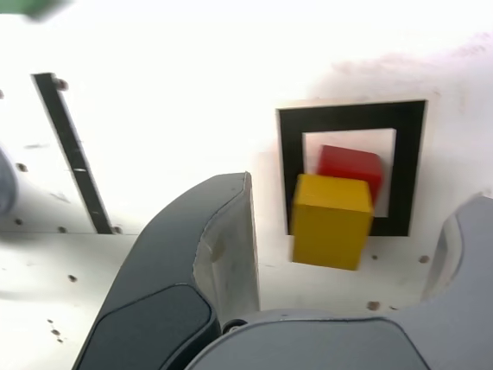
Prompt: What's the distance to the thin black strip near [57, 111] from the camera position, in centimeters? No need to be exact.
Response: 27 cm

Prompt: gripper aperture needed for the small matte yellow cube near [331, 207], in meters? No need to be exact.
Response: 0.04 m

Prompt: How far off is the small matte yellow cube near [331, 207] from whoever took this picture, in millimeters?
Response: 179 mm

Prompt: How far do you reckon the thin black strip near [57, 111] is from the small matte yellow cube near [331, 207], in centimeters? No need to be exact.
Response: 24 cm

